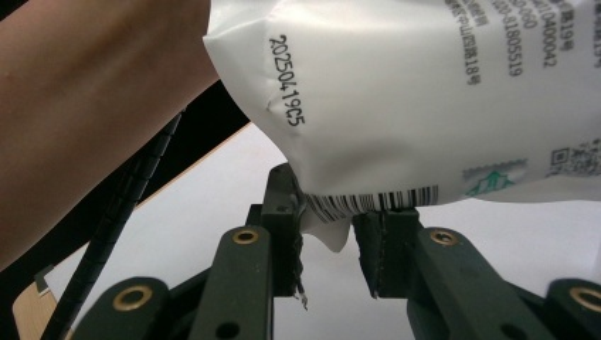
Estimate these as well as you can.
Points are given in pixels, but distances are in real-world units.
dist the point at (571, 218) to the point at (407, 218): 186 mm
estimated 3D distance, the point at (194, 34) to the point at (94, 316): 103 mm
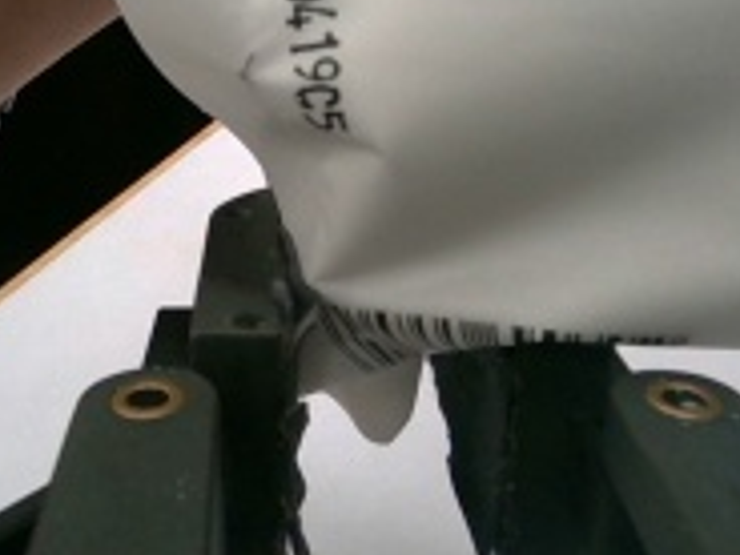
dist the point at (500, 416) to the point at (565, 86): 32 mm
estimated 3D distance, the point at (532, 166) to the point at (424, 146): 9 mm
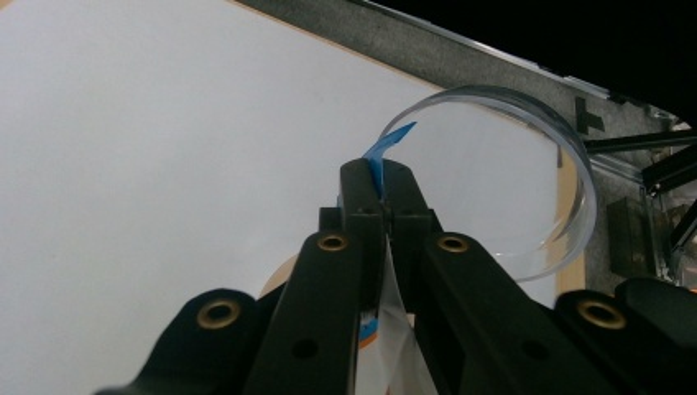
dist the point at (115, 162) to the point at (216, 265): 107 mm
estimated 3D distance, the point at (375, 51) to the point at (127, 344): 1243 mm
